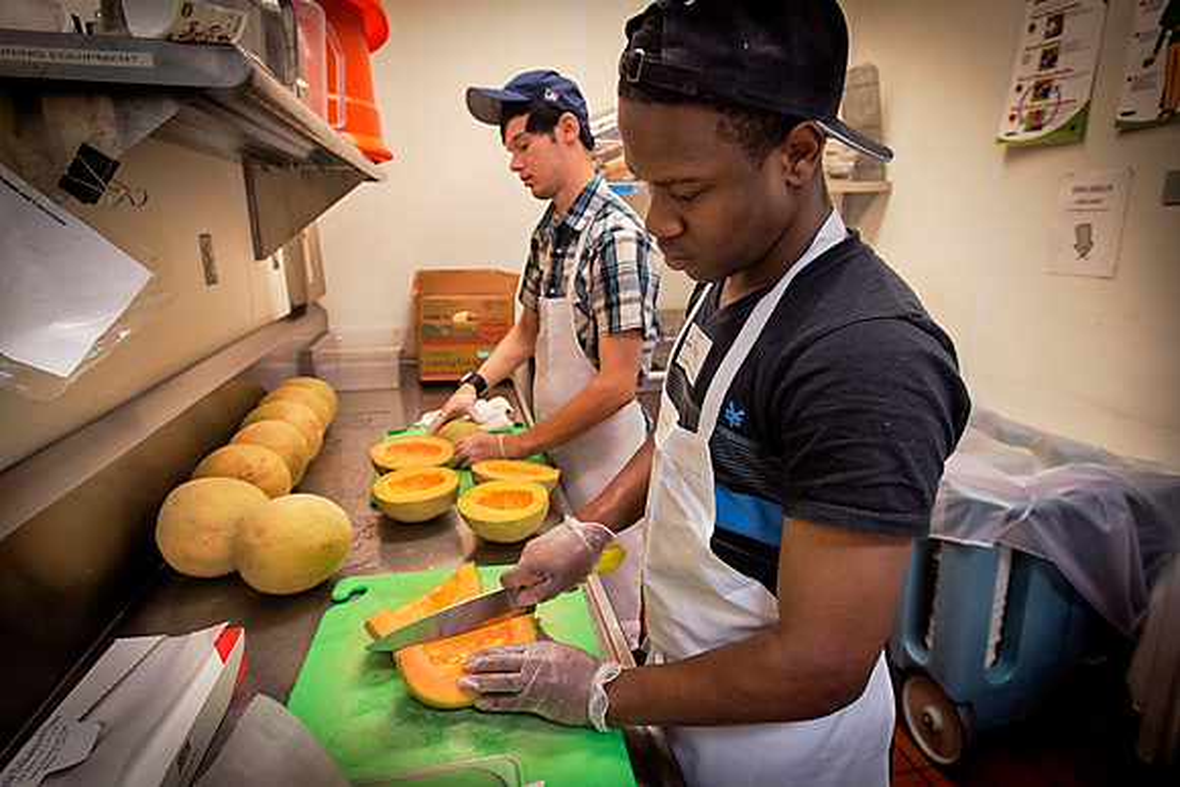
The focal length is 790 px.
Q: Looking at this photo, would you say point <739, 64> is nearer to the camera than the chef knife?
A: Yes
Q: How far is point <1, 104> from where the picture was taken?
A: About 0.68 m.
Q: How far back from the lens is the halved melon @ <450, 657>?
A: Roughly 0.90 m from the viewpoint.
Q: If I'm looking through this camera, how far away is point <831, 519>?
A: 0.66 m or so.
